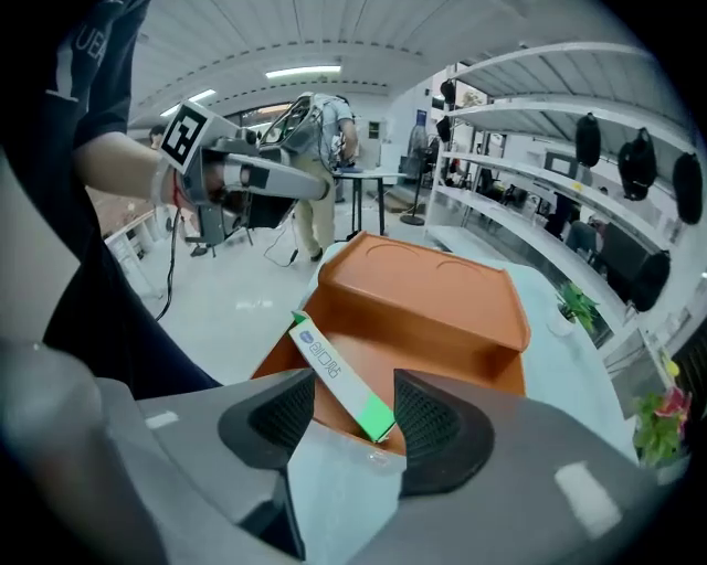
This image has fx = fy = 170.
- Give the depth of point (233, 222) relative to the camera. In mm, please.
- 166 millimetres
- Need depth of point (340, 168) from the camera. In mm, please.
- 1121 millimetres
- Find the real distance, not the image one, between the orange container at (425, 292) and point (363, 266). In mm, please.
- 80 millimetres
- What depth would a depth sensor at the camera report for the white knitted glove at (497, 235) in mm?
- not found
